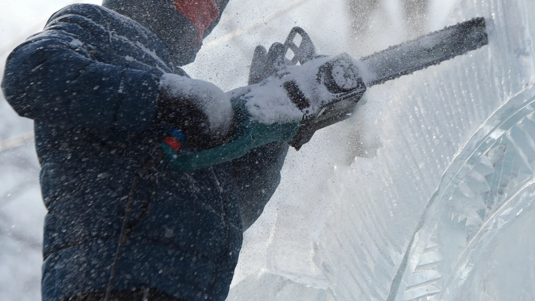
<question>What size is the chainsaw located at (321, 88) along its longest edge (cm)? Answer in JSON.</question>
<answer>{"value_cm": 82.2}</answer>
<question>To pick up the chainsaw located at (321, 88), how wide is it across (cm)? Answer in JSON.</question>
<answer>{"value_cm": 23.8}</answer>
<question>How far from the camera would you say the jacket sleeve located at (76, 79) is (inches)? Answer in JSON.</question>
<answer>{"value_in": 55.5}</answer>
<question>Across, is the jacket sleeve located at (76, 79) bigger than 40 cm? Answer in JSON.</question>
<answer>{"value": false}</answer>
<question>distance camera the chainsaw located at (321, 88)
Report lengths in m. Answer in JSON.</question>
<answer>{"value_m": 1.564}</answer>
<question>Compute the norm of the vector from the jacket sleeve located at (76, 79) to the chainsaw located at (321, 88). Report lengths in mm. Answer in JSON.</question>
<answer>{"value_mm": 536}</answer>
